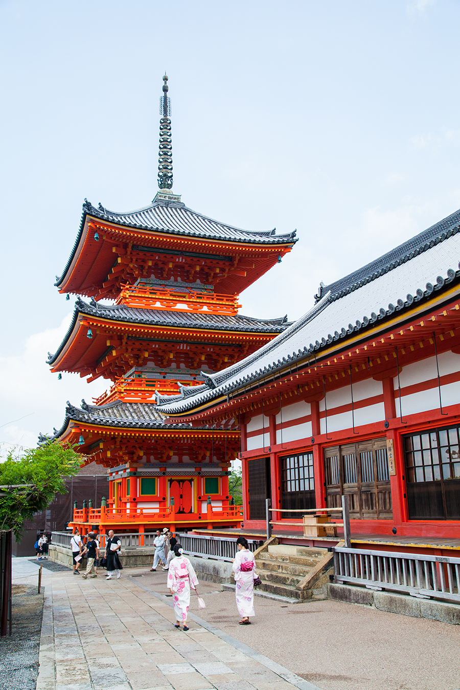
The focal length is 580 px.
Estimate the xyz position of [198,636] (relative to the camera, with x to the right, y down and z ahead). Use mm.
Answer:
(-460, 4264, 8484)

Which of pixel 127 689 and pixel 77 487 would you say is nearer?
pixel 127 689

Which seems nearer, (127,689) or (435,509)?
(127,689)

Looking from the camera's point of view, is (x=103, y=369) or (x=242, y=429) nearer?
(x=242, y=429)

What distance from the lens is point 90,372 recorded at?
2919 centimetres

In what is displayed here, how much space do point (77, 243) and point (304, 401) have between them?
46.7 feet

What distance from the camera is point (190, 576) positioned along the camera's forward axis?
965cm

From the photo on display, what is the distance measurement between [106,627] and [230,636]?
248cm

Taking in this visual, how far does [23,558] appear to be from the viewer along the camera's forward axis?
113 feet

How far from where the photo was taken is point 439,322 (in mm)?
9258

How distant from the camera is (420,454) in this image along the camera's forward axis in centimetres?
1105

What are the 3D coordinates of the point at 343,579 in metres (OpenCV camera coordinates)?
(2.02, 4.19, 10.37)

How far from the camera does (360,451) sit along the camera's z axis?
12719 millimetres

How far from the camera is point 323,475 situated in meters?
13.9

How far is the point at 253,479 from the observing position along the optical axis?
17.4 meters

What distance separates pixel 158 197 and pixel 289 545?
72.4ft

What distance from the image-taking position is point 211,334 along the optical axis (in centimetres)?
2373

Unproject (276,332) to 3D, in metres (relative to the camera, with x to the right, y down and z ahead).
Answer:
(2.01, -0.52, 24.97)

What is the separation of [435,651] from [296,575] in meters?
4.95

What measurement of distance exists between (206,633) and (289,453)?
23.8 feet

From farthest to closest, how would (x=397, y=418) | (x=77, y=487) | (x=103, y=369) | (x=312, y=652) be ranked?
(x=77, y=487) → (x=103, y=369) → (x=397, y=418) → (x=312, y=652)

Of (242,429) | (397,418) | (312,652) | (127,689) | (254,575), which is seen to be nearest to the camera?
(127,689)

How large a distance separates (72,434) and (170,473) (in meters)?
4.27
